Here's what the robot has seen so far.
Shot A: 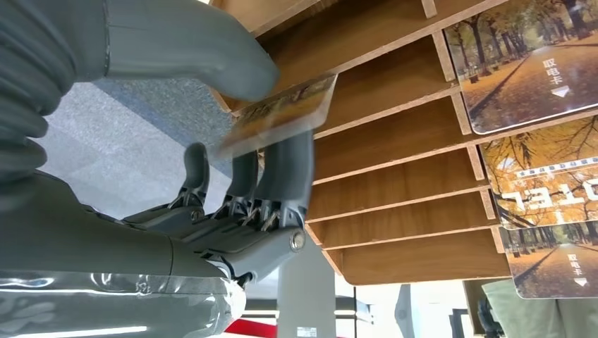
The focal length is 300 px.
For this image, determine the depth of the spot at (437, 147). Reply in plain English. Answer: It's about 12.7 cm away.
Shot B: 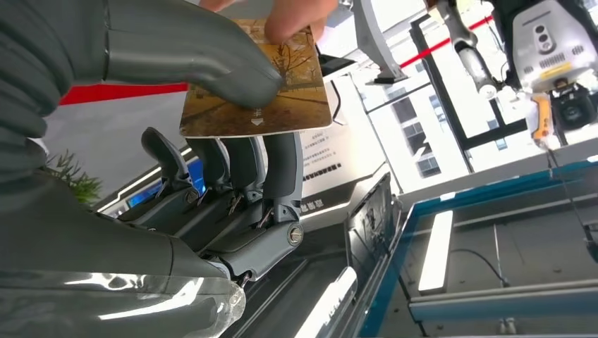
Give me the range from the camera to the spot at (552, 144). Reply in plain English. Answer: It's roughly 137.4 cm from the lens.
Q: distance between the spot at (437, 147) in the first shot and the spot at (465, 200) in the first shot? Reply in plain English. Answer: About 4.4 cm.
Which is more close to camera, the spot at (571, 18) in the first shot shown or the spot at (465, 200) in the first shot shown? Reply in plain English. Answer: It looks like the spot at (571, 18) in the first shot shown is nearer.
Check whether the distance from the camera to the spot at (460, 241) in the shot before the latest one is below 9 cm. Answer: no
